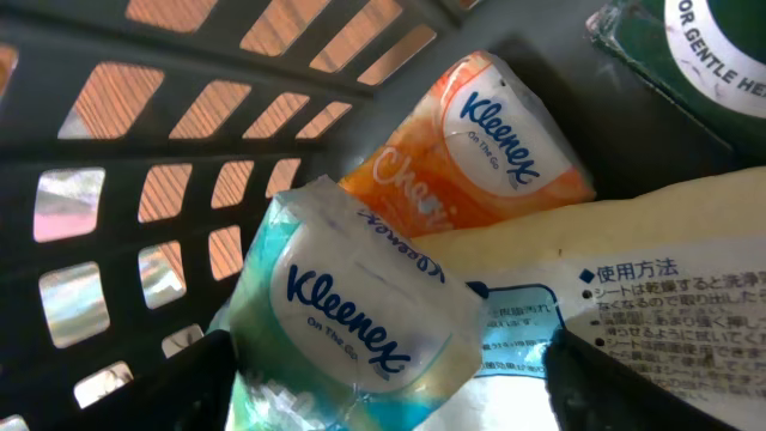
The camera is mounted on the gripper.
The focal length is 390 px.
Please tell me how far I should go up or down in the gripper's own frame to center on the packet at <474, 167>. 3.6 cm up
After going 1.9 cm forward, am I still short of the packet at <474, 167>? Yep
Relative to the TCP, is the packet at <474, 167> off to the right? Yep
